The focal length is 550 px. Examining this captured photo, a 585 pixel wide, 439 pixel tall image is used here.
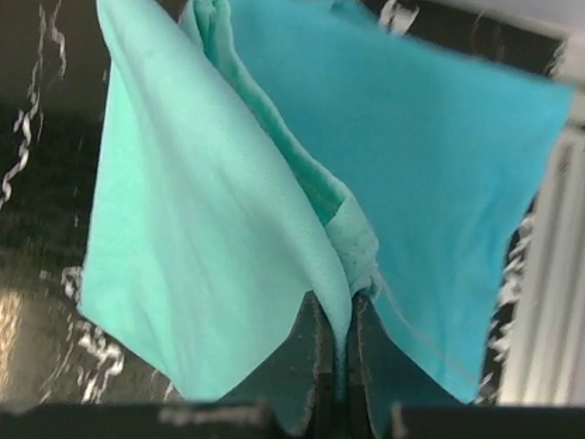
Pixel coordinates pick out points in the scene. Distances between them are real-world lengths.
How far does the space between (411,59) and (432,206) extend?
9.3cm

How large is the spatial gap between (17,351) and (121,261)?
12.3cm

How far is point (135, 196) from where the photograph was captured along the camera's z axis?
25.9cm

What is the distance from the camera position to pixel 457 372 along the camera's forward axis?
1.059 ft

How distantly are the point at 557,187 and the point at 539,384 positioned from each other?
13.7cm

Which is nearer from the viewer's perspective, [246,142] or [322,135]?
[246,142]

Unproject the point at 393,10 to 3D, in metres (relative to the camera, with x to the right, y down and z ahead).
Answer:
(0.068, -0.140, 0.366)

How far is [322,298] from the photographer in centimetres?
12.5

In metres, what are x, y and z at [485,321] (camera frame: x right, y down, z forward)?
(0.119, 0.063, 0.327)

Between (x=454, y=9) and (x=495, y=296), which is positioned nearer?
(x=495, y=296)

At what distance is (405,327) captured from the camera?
0.324 metres

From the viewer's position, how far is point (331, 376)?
0.089 meters

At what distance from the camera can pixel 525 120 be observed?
335 millimetres

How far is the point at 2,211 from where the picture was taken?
14.04 inches

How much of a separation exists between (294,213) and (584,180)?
1.034 feet

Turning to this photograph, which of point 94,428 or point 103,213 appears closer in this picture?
point 94,428

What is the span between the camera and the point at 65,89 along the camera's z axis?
14.24 inches

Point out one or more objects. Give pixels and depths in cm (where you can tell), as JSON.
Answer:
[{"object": "white frame post", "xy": [568, 253], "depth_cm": 36.8}, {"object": "mint cloth", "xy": [201, 241]}, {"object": "sky-blue t-shirt", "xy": [439, 155], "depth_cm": 33.8}]
